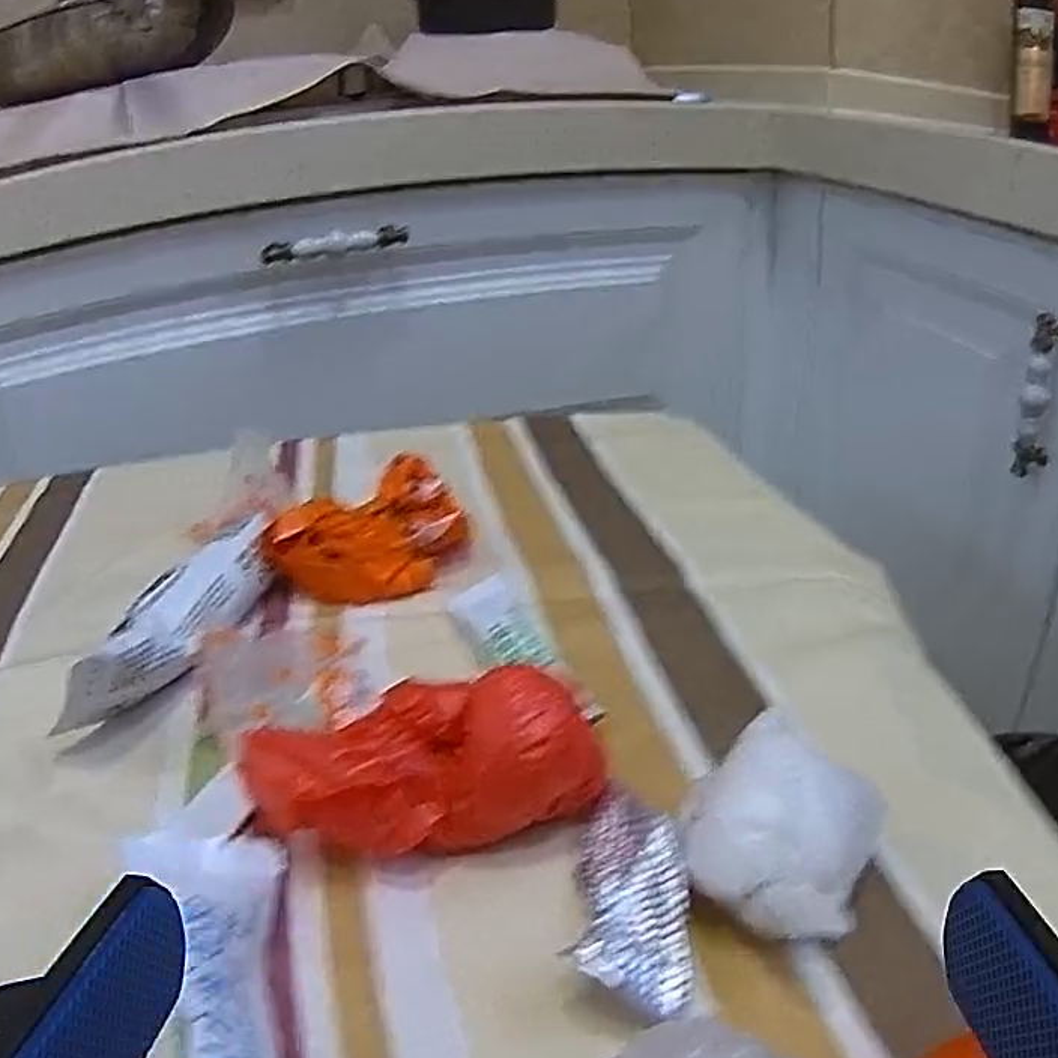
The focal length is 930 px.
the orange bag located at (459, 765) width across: 4.6 cm
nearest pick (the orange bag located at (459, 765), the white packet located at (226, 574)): The orange bag
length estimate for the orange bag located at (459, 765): 9.1 cm
